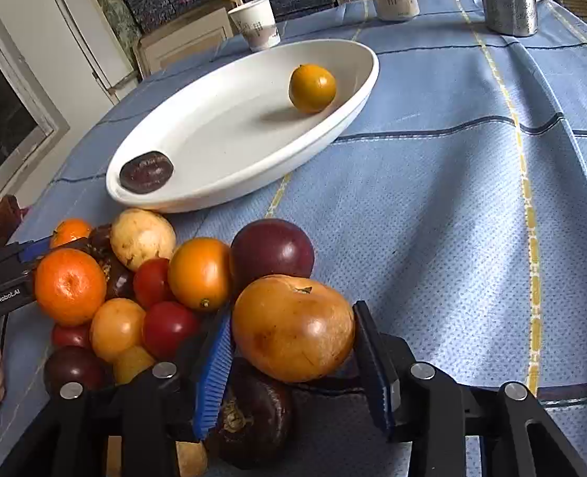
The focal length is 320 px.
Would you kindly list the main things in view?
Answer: Round fruits, a white oval dish, a striped blue cloth, cup-like containers, and black gripper fingers
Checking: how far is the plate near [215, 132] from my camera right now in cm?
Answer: 29.4 cm
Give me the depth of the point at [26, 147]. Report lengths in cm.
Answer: 105.1 cm
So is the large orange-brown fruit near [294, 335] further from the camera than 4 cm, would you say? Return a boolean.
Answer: true
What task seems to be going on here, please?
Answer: The gripper seems to be moving round fruits between the pile and the white dish.
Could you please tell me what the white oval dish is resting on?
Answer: A blue cloth with yellow stripes
